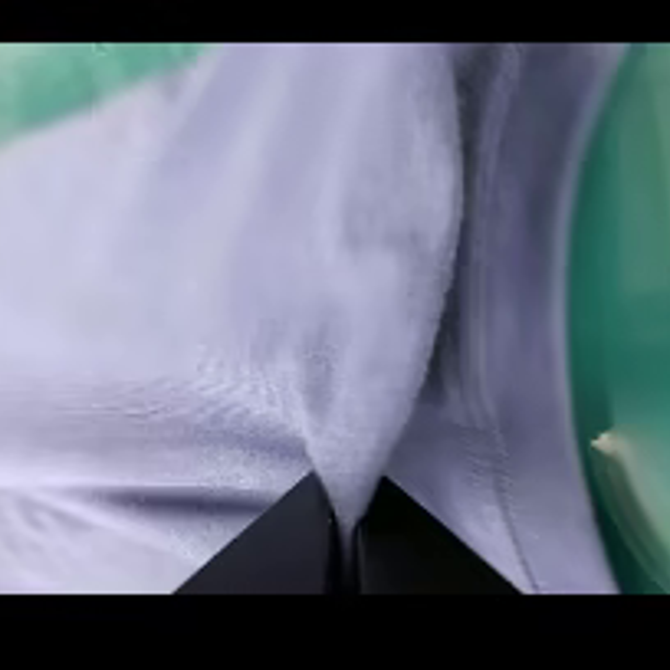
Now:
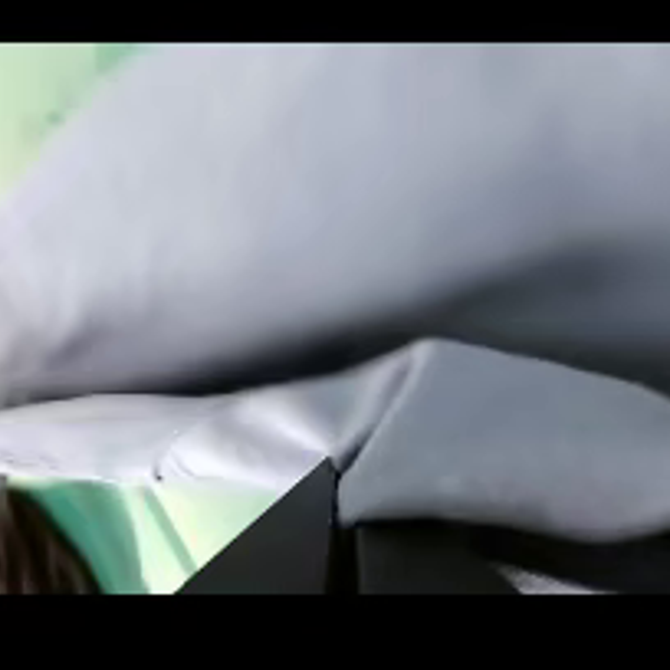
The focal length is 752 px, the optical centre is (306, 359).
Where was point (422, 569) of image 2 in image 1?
on the gripper
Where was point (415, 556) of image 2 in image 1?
on the gripper
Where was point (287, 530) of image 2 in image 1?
on the gripper
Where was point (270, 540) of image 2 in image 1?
on the gripper
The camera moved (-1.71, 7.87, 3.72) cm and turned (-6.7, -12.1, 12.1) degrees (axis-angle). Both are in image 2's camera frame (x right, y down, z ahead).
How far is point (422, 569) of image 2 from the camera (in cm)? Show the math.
Match in image 1: it moves with the camera, so can't triangulate
Estimated depth ~ 11.0 cm
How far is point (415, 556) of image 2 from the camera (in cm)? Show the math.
Match in image 1: it moves with the camera, so can't triangulate
Estimated depth ~ 11.5 cm
